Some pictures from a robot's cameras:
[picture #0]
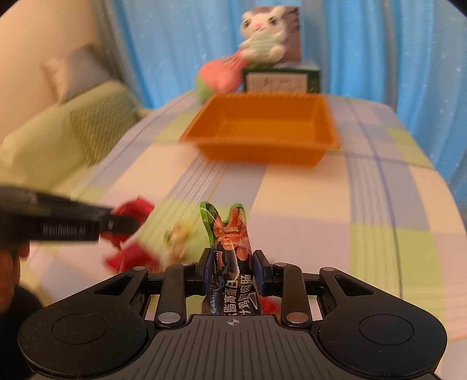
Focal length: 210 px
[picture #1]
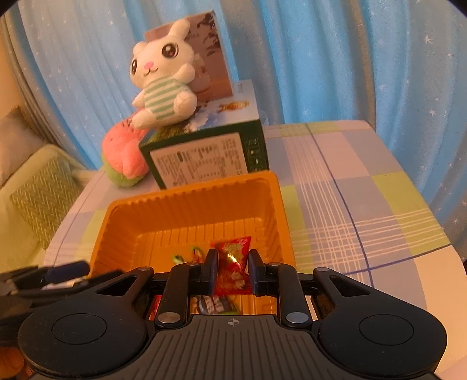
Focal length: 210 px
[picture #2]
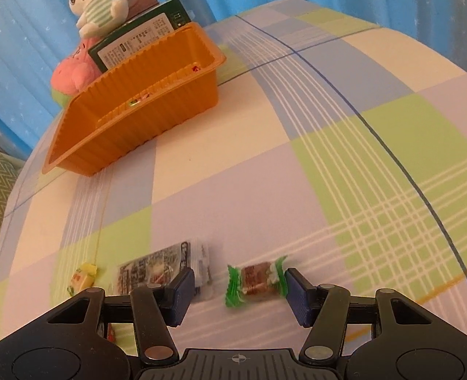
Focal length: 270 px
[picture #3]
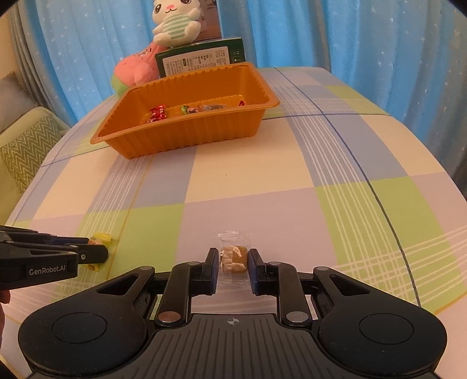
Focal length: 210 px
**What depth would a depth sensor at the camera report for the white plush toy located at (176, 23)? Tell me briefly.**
Depth: 14 inches.

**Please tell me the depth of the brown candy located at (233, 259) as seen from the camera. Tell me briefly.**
About 5 inches.

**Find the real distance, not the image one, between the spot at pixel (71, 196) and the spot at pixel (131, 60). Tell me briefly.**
About 17 inches, straight-line.

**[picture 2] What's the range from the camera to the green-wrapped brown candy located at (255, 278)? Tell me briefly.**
Somewhere near 6 inches.

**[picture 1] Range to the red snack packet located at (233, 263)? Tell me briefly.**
I'd estimate 5 inches.

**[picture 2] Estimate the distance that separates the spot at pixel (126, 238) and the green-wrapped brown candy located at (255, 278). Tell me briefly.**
Looks like 6 inches.

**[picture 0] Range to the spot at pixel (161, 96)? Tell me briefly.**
The depth is 49 inches.

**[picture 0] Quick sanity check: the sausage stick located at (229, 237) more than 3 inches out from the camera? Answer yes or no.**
yes

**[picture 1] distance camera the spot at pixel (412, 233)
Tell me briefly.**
9 inches from the camera.

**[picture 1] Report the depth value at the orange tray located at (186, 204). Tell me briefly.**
It's roughly 12 inches from the lens.

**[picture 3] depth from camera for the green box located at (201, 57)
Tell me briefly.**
The depth is 16 inches.

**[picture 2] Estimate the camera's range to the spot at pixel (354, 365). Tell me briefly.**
It's 2 inches away.

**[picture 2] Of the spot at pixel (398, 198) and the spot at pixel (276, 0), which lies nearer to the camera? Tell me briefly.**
I'd say the spot at pixel (398, 198).

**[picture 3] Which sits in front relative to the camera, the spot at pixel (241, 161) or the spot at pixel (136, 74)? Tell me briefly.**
The spot at pixel (241, 161) is nearer.

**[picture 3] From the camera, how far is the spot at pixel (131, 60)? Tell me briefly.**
Approximately 18 inches.

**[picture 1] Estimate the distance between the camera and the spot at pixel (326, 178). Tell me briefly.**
Approximately 14 inches.

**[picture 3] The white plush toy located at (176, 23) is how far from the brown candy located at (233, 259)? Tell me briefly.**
Close to 20 inches.

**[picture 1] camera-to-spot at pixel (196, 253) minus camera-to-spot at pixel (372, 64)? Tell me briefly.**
Depth difference is -3 inches.

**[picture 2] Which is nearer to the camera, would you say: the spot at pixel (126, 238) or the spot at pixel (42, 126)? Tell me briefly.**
It's the spot at pixel (126, 238).

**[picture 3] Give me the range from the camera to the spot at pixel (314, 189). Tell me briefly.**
Roughly 9 inches from the viewpoint.

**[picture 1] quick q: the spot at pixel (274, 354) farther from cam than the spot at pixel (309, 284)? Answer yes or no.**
no

